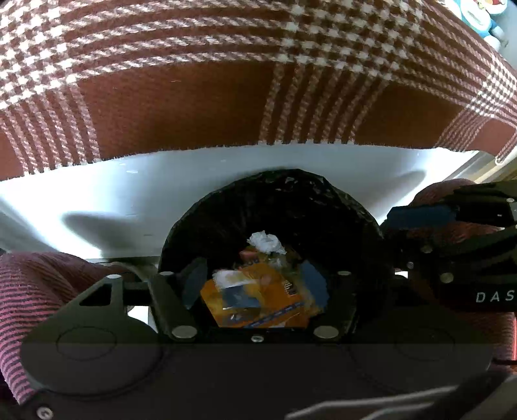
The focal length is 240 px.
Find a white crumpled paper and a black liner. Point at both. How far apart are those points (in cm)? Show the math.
White crumpled paper: pixel (265, 242), depth ~ 36.2 cm
Black liner: pixel (275, 207), depth ~ 33.7 cm
Gap in the image plane ~ 5.6 cm
Depth gap = 36.2 - 33.7 = 2.5 cm
Distance = sqrt(gap in the image plane**2 + depth gap**2) = sqrt(5.6**2 + 2.5**2) = 6.1 cm
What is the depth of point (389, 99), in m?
0.156
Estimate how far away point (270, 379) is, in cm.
4.3
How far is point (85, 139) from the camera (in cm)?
13.7
